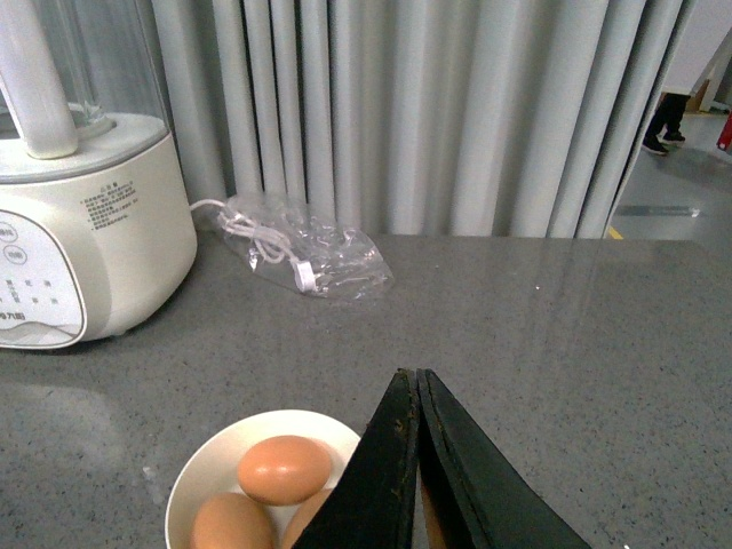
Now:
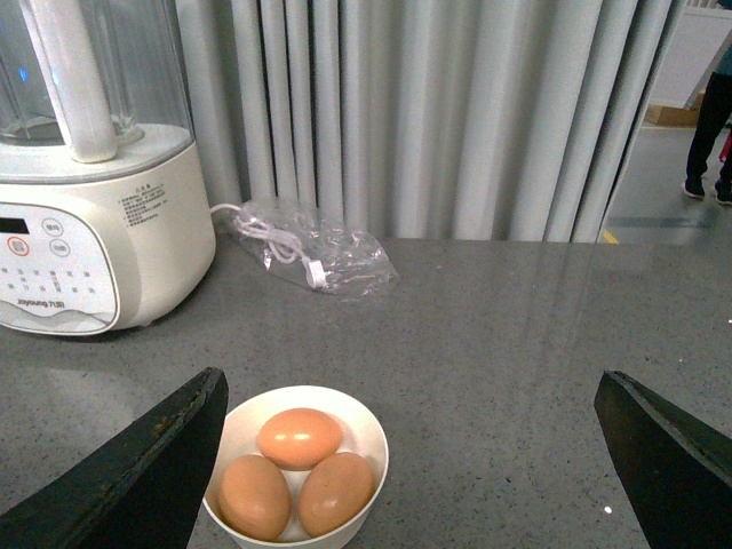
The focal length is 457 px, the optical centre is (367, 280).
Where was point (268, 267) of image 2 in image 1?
[254, 267]
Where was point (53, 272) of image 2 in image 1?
[9, 281]
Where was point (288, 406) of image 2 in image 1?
[271, 434]
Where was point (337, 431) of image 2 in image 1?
[326, 461]
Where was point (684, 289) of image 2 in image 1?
[697, 290]
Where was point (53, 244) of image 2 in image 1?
[7, 250]
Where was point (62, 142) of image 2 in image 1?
[16, 135]
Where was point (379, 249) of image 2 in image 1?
[372, 249]
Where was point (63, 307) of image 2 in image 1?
[23, 319]
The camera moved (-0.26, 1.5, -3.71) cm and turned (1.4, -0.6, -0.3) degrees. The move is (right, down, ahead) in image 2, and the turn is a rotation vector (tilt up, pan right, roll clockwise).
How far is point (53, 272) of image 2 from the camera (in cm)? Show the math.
Match in image 1: (9, 281)
Lens distortion: small
With the camera's turn undone = (9, 281) rotated by (-1.4, 0.6, 0.3) degrees = (17, 290)
Parallax in x = 17 − 53 = -36 px
Pixels from centre = 17 − 367 = -350 px
Depth = (focal length × move right − pixels from centre × move ahead) ÷ parallax = (457 × (-0.26) − (-350) × (-3.71)) ÷ (-36) = (-118.82 − 1298.5) ÷ (-36) = -1417.32 ÷ (-36) = 39.4 cm
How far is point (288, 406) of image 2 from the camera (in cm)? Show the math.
Match in image 1: (271, 434)
Lens distortion: small
With the camera's turn undone = (271, 434) rotated by (-1.4, 0.6, 0.3) degrees = (274, 446)
Parallax in y = 446 − 406 = 40 px
Pixels from centre = 446 − 280 = 166 px
Depth = (focal length × move down − pixels from centre × move ahead) ÷ parallax = (457 × 1.5 − 166 × (-3.71)) ÷ 40 = (685.5 − (-615.86)) ÷ 40 = 1301.36 ÷ 40 = 32.5 cm
